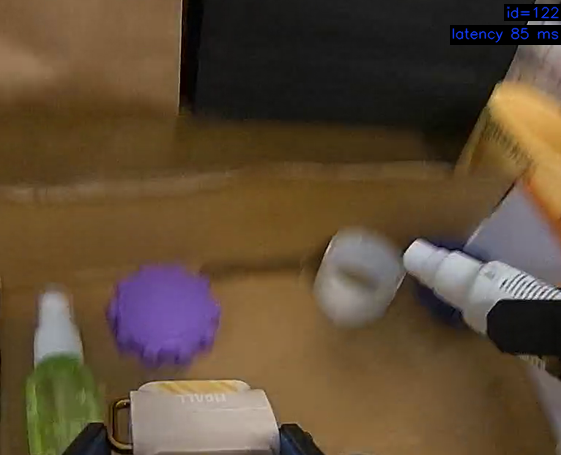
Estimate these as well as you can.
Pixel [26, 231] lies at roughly 238 millimetres from the camera.
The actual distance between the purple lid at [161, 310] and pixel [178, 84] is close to 206 millimetres.
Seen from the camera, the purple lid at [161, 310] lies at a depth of 251 millimetres.
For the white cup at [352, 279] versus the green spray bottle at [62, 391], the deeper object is the white cup.
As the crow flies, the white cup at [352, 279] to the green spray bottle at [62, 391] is 160 millimetres.
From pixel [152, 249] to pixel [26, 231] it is 65 millimetres.
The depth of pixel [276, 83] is 392 millimetres.
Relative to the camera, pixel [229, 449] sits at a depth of 135 millimetres.
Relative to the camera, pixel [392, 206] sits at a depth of 302 millimetres.
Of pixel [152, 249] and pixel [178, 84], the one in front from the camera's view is pixel [152, 249].
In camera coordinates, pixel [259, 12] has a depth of 350 millimetres.
